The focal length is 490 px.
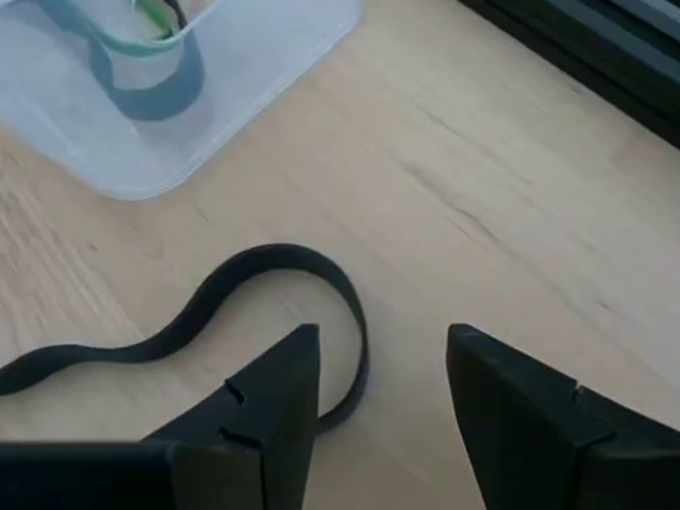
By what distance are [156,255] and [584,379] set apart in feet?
0.418

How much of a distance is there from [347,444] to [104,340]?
0.077 meters

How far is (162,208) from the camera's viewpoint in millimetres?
157

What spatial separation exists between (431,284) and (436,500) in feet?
0.184

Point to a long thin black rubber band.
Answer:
(136, 347)

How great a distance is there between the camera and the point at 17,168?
0.551 ft

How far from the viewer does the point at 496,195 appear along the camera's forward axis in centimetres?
14.8

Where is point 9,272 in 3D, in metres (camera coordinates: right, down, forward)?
(-0.105, 0.006, 0.153)

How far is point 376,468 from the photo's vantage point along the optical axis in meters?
0.124

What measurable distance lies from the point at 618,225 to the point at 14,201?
193mm

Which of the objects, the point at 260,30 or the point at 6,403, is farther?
the point at 260,30

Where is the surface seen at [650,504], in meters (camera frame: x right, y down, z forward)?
(0.030, 0.024, 0.047)

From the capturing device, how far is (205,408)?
0.218 ft

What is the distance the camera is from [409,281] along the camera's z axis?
141 mm

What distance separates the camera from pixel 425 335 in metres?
0.135

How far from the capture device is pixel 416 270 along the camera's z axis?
14.2 cm

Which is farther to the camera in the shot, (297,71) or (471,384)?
(297,71)
